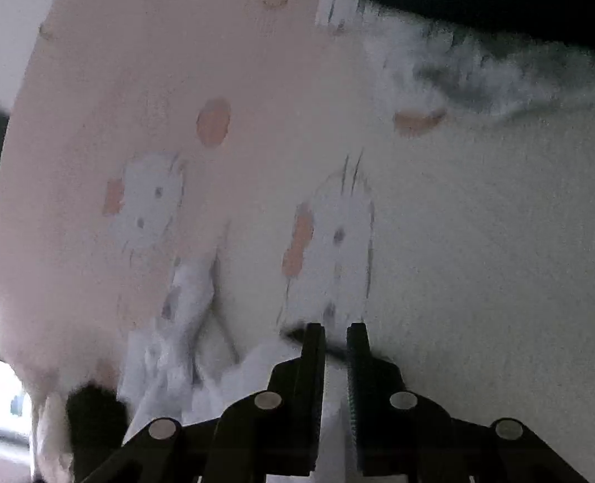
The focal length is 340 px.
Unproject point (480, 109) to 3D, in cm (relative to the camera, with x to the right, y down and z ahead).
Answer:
(10.4, -7.8, 16.8)

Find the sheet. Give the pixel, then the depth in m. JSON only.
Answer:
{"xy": [533, 219], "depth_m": 0.138}

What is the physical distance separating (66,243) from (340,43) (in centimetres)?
56.6

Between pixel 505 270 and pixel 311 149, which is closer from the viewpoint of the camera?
pixel 505 270

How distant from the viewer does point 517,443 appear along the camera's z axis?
0.057 m

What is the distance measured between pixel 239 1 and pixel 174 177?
0.932ft

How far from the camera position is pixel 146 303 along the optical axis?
54.9 centimetres

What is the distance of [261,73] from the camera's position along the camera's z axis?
1.448 ft

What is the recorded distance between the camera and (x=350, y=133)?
28.2 centimetres

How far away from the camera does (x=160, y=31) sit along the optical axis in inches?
16.74

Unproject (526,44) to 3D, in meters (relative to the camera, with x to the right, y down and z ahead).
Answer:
(0.121, -0.108, 0.132)

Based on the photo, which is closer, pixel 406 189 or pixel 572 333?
pixel 572 333

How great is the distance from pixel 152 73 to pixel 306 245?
392mm

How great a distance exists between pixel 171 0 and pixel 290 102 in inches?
10.89

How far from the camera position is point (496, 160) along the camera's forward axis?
163 millimetres

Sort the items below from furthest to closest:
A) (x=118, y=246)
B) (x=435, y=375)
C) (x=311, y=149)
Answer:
(x=118, y=246), (x=311, y=149), (x=435, y=375)

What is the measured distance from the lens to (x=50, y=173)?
47.3 centimetres

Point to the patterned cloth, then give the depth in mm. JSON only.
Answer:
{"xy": [450, 75], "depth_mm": 172}

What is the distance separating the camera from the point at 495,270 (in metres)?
0.149
